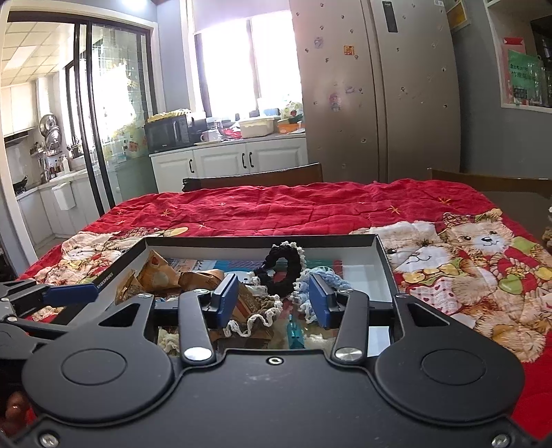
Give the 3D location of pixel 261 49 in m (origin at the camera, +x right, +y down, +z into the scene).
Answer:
(-0.110, -1.464, 1.904)

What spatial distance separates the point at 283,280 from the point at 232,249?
0.309ft

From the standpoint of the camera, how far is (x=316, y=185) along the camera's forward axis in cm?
57.9

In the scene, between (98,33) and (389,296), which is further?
(98,33)

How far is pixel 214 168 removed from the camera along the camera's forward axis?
75.29 inches

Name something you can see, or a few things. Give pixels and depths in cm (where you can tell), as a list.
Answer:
- black crocheted ring [286, 269]
- refrigerator [376, 86]: 114.6 cm
- red quilted cloth [311, 207]: 47.4 cm
- teal clip [297, 333]: 19.0 cm

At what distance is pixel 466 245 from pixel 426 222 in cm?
8.5

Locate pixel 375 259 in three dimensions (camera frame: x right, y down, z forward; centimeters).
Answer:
(11.3, 4.8, 27.0)

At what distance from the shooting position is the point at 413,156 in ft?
4.040

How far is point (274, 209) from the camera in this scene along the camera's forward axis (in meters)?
0.481

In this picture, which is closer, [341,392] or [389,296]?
[341,392]

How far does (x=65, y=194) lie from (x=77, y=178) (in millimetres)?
291

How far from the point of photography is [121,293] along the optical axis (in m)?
0.220

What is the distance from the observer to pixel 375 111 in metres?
1.199

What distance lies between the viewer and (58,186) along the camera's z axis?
6.859 feet

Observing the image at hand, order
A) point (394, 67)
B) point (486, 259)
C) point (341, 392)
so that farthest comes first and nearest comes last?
point (394, 67) → point (486, 259) → point (341, 392)

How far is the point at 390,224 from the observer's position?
1.220 ft

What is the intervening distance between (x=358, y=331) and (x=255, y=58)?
2.370 m
